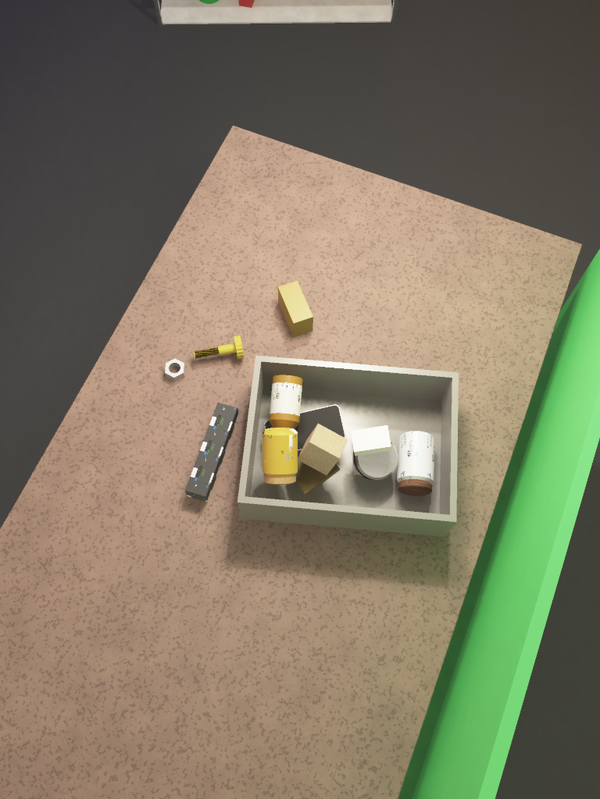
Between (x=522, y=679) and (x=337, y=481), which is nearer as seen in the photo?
(x=522, y=679)

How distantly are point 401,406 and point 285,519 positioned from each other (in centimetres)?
34.5

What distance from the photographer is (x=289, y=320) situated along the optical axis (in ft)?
5.533

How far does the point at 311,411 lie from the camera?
5.143ft

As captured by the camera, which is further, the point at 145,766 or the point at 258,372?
the point at 258,372

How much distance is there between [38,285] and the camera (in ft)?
8.465

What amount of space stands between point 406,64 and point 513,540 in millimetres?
2128

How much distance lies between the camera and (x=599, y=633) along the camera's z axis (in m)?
2.170

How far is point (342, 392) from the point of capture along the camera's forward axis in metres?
1.659

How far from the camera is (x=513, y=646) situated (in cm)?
114.6

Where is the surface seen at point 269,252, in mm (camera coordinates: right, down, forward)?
(-70, -334, 1795)

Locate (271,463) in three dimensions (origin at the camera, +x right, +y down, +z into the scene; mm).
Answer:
(-53, 119, 1459)

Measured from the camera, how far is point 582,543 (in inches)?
89.19

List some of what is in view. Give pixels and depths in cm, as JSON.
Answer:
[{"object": "jar", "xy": [416, 463], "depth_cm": 152.5}, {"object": "block", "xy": [295, 309], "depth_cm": 166.5}]

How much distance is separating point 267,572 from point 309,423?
0.300 m

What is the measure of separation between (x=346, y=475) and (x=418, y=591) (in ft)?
0.868

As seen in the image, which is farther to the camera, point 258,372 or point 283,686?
point 258,372

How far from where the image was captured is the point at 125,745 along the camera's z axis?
4.581ft
